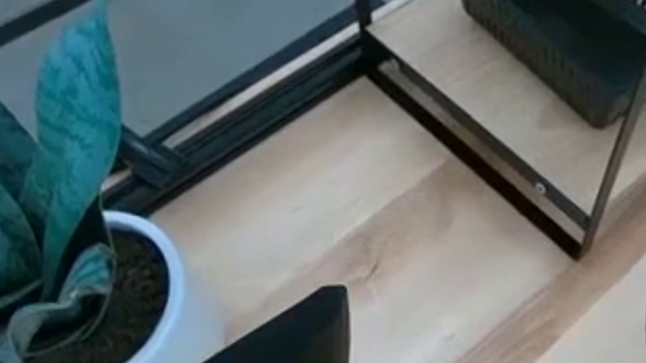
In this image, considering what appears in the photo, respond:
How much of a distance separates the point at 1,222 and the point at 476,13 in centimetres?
29.5

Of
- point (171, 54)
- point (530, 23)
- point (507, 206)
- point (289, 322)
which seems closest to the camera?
point (289, 322)

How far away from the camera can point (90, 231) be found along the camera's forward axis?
27.5 centimetres

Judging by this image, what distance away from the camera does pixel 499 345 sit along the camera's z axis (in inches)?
14.19

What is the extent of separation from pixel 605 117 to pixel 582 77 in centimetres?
2.9

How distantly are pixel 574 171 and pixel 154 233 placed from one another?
22.7 cm

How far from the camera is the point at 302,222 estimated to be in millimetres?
424

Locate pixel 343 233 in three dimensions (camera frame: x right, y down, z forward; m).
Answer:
(0.014, 0.032, 0.416)

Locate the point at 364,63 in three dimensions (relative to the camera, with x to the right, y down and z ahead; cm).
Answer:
(3.1, -8.3, 47.8)

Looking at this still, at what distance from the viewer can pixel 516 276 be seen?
0.382 m

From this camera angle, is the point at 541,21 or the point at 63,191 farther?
the point at 541,21

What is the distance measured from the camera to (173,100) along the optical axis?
5.467 feet

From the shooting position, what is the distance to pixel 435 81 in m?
0.417

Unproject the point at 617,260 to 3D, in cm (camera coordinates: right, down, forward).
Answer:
(17.6, 4.7, 37.8)

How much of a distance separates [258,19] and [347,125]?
140.0 cm

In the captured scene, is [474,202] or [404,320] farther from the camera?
[474,202]

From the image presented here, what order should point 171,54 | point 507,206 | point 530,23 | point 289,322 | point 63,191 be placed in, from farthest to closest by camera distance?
point 171,54
point 507,206
point 530,23
point 63,191
point 289,322

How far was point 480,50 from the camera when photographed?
0.427m

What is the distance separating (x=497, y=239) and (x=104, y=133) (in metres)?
0.238

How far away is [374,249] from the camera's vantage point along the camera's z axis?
1.332 ft

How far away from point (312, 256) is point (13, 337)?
8.66 inches

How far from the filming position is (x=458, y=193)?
0.420 meters
